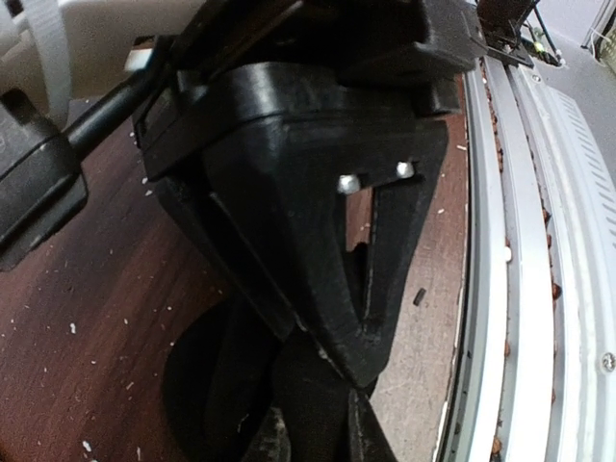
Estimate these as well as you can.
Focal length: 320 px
**Give me the depth of the spot at pixel [583, 139].**
20.8 centimetres

**Give me the depth of the spot at pixel [544, 398].**
10.5 centimetres

**Give me the depth of the spot at pixel [395, 287].**
8.6 centimetres

